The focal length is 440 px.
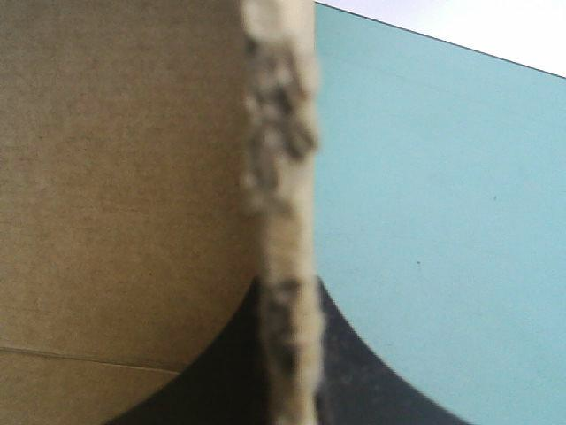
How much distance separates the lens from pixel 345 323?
92 mm

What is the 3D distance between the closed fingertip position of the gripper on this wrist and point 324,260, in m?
0.227

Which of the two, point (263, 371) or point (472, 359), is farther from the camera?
point (472, 359)

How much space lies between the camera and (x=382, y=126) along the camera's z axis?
1.270 feet

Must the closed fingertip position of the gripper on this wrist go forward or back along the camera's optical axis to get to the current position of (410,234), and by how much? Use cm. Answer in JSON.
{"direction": "forward", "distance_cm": 23.1}

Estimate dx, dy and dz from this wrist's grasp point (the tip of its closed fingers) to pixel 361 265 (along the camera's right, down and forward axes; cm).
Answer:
(6.1, 2.6, 22.3)

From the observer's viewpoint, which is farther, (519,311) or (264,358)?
(519,311)

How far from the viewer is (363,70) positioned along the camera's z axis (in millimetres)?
407

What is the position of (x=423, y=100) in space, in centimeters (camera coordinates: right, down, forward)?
(12.7, -8.3, 39.7)

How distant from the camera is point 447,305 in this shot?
335 mm

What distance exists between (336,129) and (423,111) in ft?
0.264

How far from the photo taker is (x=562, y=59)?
1.343 feet

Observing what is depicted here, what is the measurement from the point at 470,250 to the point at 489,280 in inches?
1.02

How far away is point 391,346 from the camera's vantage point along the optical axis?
0.325 m

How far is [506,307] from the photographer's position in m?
0.335

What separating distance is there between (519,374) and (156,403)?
13.11 inches

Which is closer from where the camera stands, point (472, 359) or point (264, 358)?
point (264, 358)

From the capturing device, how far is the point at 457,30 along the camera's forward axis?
0.421m

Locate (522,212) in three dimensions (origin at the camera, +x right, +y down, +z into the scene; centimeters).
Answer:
(19.7, 1.6, 36.1)

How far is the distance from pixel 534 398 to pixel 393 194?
177mm

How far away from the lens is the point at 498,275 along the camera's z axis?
1.126 ft

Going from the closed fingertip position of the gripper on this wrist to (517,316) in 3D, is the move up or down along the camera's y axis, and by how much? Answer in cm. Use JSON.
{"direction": "down", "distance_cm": 6.2}

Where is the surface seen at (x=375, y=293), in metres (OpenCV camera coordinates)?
(0.072, 0.078, 0.338)
